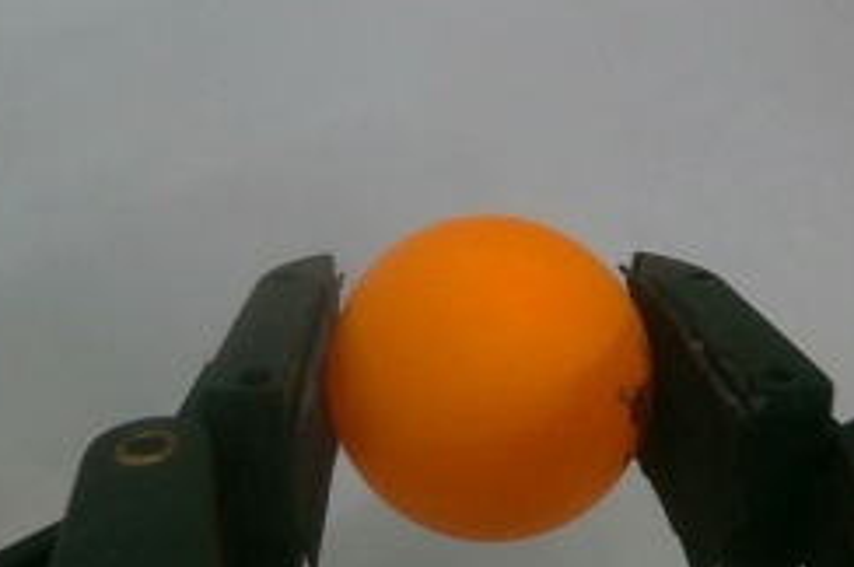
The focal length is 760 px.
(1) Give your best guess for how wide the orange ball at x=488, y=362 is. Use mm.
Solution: 36
